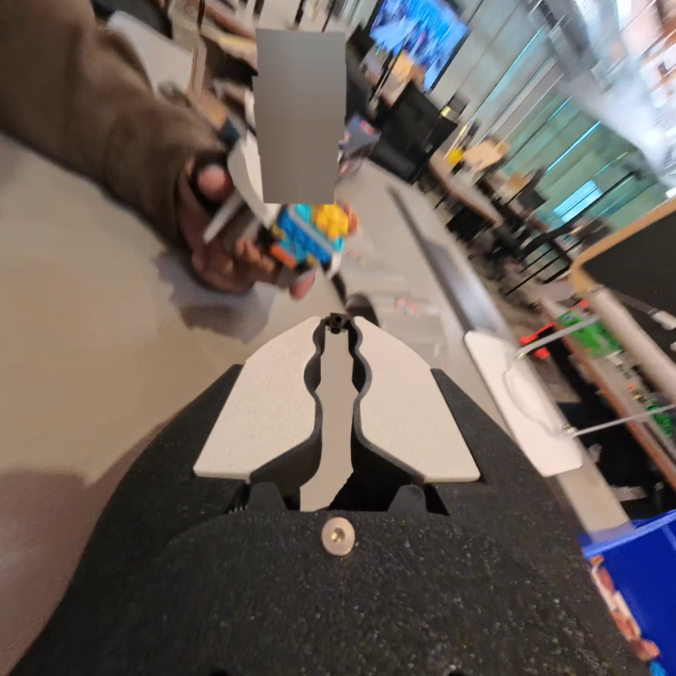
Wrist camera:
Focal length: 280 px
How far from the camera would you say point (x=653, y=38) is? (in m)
3.89
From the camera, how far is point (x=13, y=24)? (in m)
0.22
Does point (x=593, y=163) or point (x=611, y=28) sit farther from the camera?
point (x=593, y=163)
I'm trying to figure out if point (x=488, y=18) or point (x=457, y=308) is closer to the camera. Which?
point (x=457, y=308)
